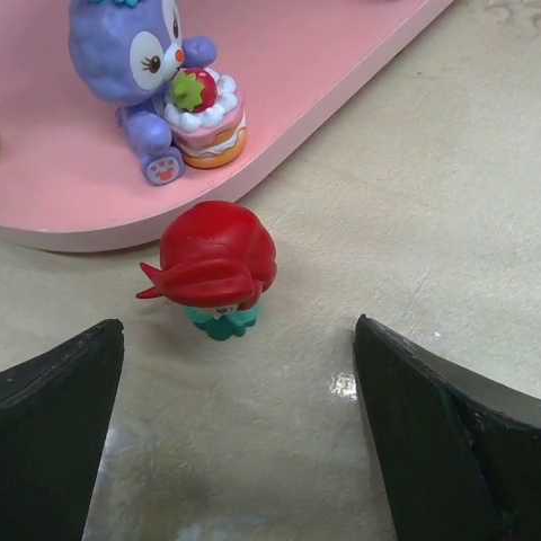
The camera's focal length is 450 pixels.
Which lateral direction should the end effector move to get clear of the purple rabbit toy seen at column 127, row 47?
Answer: right
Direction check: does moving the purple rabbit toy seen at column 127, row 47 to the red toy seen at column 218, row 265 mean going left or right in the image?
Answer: right
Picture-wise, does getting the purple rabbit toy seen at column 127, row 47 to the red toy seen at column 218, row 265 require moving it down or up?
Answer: down
